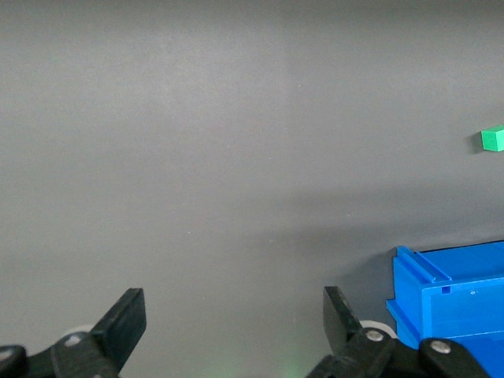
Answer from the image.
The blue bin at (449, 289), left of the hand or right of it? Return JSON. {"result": "right"}
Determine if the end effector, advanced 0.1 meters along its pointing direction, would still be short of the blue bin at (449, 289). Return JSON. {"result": true}
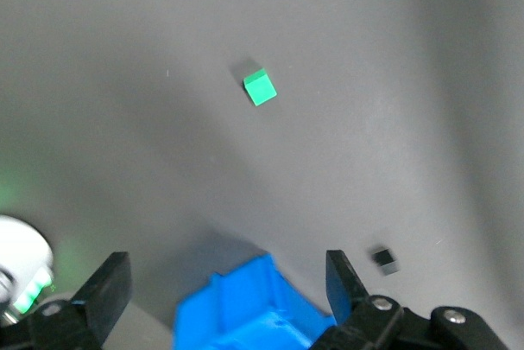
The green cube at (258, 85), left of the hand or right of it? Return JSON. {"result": "right"}
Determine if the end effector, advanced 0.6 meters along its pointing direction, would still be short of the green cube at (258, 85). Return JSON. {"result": false}
